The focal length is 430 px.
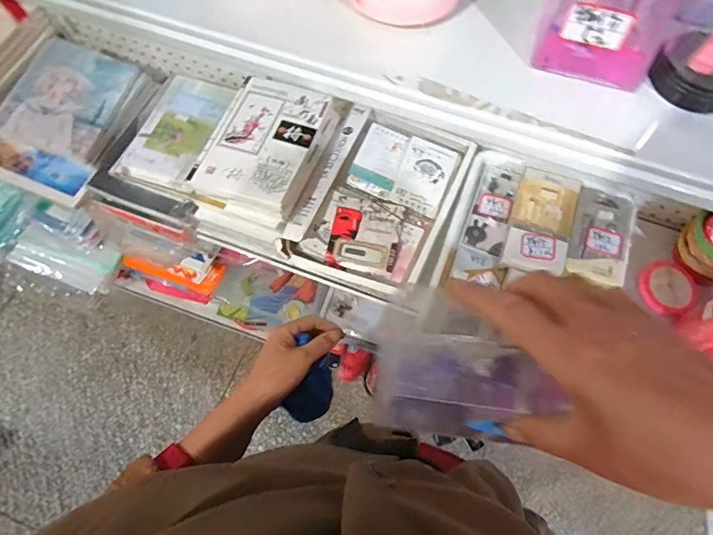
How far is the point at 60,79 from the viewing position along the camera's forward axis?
0.763 metres

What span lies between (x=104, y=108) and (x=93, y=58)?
0.102 meters

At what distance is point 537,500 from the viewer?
124.4 cm

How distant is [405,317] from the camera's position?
0.602 metres

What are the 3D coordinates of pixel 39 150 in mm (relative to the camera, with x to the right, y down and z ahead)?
(-523, -196, 771)

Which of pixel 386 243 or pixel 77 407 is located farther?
pixel 77 407

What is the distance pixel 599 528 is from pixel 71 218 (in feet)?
5.276

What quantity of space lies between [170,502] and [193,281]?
0.789 m

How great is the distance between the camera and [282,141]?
607 millimetres

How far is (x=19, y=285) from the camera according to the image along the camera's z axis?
3.480 feet

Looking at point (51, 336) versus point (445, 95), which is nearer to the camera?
point (445, 95)

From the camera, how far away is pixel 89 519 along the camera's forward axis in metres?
0.258

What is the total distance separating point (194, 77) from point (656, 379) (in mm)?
852

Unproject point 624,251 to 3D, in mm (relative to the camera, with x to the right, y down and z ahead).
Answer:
(376, -22, 564)

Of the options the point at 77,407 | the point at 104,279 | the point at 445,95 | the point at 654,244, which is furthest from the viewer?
the point at 77,407

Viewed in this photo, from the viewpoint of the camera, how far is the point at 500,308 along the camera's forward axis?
8.62 inches

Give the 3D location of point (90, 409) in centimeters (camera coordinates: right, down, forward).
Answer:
(-83.3, 44.8, 145.1)

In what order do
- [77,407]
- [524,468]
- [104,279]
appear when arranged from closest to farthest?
1. [104,279]
2. [524,468]
3. [77,407]

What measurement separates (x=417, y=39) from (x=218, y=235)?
1.607 feet

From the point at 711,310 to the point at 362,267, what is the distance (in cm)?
45.7

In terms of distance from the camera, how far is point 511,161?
26.45 inches

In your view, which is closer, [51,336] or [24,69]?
[24,69]

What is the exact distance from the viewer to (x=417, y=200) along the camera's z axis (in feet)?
2.090
